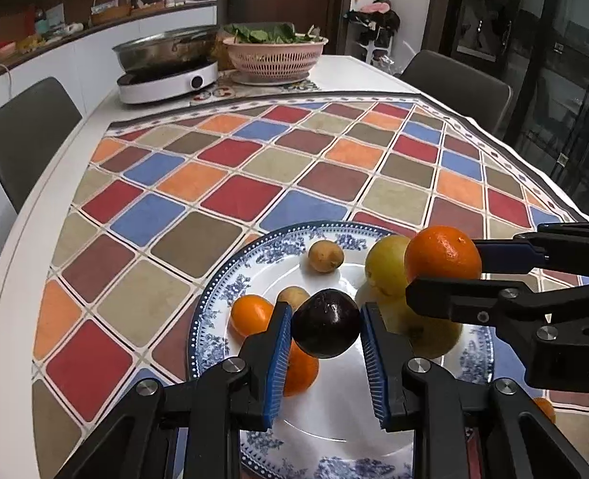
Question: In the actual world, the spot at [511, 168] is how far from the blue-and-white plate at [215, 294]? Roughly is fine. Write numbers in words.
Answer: fifty centimetres

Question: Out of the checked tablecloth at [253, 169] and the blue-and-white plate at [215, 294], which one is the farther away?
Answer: the checked tablecloth

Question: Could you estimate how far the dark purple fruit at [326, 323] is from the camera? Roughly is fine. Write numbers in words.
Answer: eleven centimetres

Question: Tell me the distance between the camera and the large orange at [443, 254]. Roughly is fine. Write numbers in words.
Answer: twelve centimetres

